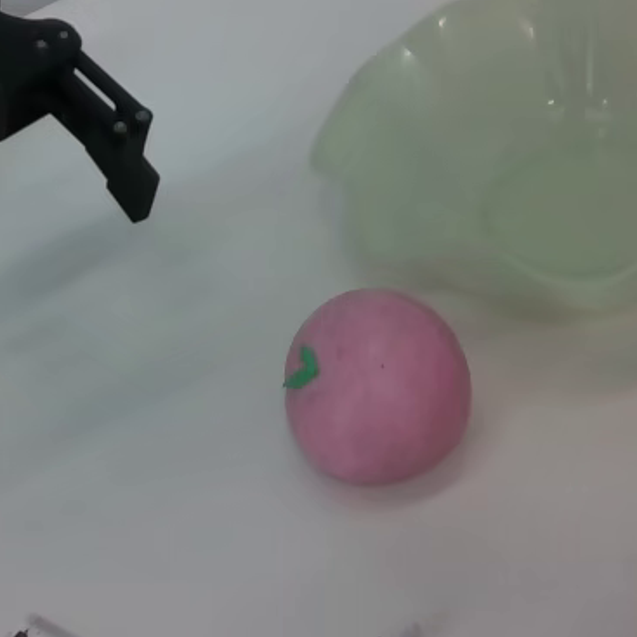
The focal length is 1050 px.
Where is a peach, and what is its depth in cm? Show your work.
Pixel: (377, 387)
Opposite edges: (378, 290), (378, 485)
Size in pixels = 485 - 290 = 195 px
Physical size ~ 6.6 cm
Distance = focal length * physical size / size in pixels = 1050 * 6.6 / 195 = 35.5 cm
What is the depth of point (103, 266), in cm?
52.5
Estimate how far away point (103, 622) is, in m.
0.361
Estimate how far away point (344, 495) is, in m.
0.372
